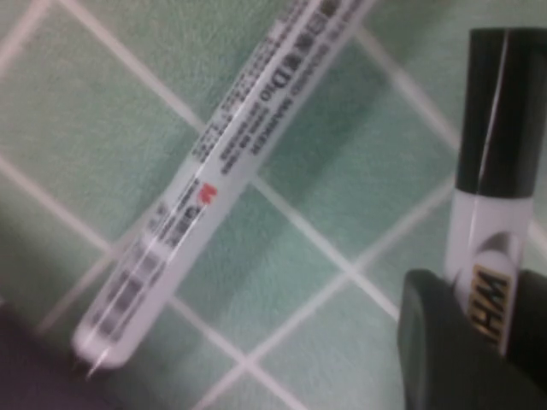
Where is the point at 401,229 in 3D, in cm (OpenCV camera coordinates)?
(3.6, 0.5, 13.8)

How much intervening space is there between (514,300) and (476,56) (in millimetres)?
48

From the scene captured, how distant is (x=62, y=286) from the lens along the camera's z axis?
142 mm

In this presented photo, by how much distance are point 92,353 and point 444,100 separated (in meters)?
0.108

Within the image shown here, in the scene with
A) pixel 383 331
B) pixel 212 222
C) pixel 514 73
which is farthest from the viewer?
pixel 383 331

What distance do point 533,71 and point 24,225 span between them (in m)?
0.123

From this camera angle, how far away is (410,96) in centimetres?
12.4

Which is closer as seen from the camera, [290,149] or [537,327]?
[537,327]

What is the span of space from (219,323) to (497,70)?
3.81 inches

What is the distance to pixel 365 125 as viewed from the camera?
127mm

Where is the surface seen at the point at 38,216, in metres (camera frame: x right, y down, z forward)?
(-0.060, 0.001, 0.136)

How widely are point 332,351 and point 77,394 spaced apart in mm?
71

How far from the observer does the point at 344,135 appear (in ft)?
0.421

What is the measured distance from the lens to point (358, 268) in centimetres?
14.2

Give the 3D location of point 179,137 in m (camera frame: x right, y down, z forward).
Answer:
(-0.022, -0.018, 0.128)

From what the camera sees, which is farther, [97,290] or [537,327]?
[97,290]

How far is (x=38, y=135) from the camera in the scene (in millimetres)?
128

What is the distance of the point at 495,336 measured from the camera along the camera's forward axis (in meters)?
0.083

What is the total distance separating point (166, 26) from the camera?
0.118m

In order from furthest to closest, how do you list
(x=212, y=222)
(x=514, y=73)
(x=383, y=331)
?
(x=383, y=331) → (x=212, y=222) → (x=514, y=73)

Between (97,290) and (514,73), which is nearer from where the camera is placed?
(514,73)

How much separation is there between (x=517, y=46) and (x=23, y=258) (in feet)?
0.413

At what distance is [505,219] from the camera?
0.319ft
